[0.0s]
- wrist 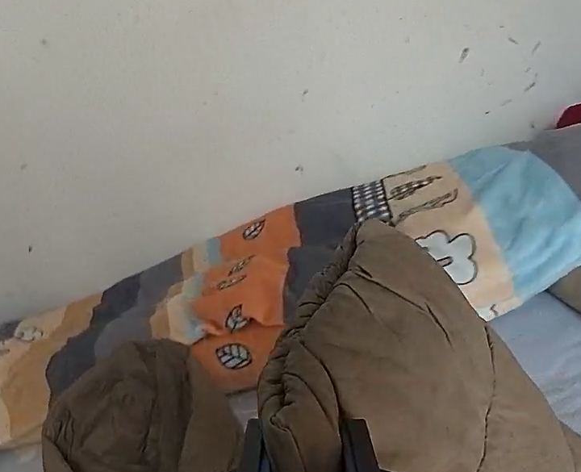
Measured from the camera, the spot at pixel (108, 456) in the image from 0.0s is 54.1 cm away.
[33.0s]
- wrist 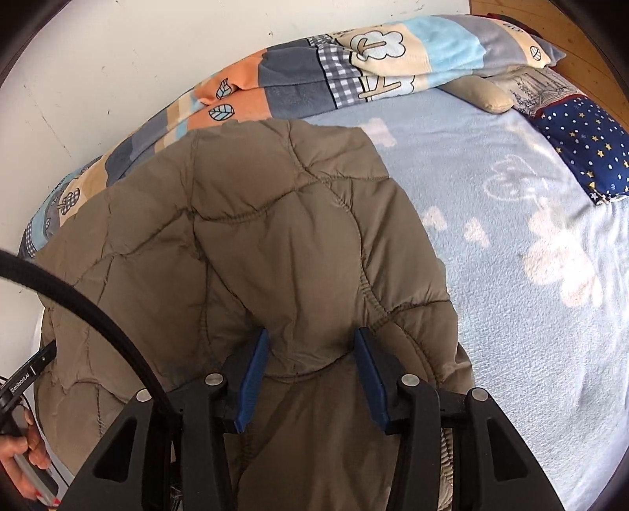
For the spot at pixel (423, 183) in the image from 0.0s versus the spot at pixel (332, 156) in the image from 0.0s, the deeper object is the spot at pixel (332, 156) in the image from 0.0s.
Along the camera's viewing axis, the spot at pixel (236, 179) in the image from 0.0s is 112.2 cm out.
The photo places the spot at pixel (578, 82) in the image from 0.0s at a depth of 99.8 cm.
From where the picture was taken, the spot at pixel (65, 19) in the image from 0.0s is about 100.5 cm away.
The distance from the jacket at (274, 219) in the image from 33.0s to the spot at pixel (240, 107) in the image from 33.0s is 39.8 cm.
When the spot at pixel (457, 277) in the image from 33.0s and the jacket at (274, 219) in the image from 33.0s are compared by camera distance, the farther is the spot at pixel (457, 277) in the image from 33.0s.
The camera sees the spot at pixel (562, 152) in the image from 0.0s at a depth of 64.0 cm.
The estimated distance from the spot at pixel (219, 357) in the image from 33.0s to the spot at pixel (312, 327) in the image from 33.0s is 5.0 cm.
